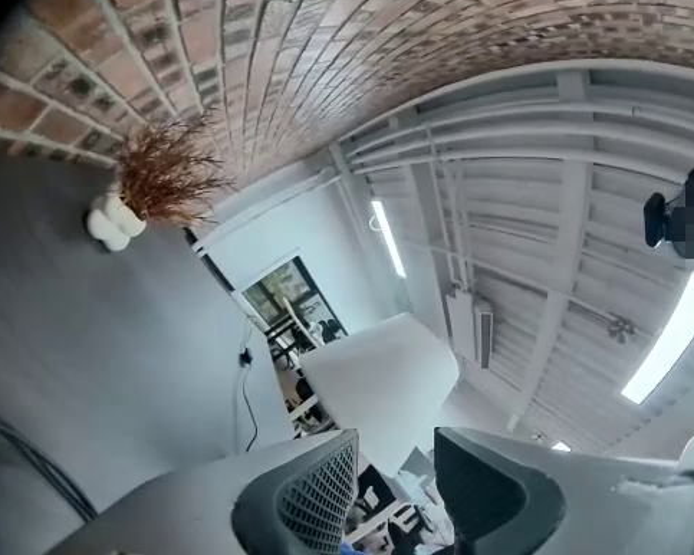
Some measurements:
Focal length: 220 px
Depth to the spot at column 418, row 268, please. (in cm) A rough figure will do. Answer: Its depth is about 373 cm.
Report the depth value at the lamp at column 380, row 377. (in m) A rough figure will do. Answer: Close to 0.22 m.
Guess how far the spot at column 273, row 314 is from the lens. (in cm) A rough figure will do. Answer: Approximately 422 cm.
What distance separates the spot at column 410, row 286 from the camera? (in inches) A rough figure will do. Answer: 172 in or so.
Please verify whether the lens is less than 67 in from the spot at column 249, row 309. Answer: no
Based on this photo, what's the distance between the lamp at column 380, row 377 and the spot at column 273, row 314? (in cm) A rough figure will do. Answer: It's about 430 cm.
